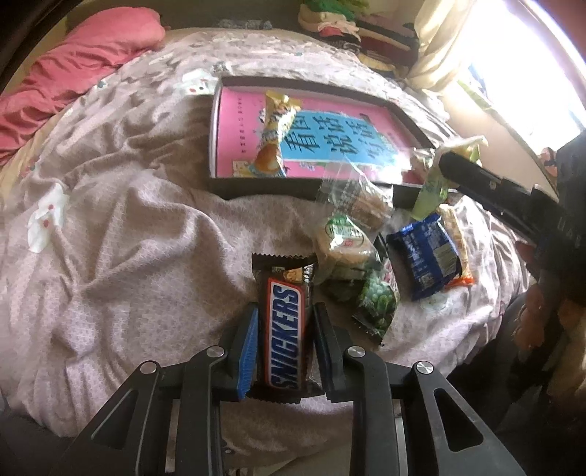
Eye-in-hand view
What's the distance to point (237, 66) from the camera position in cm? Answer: 35.4 cm.
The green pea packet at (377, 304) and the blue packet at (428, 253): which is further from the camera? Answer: The blue packet.
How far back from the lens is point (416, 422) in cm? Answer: 4.7 cm.
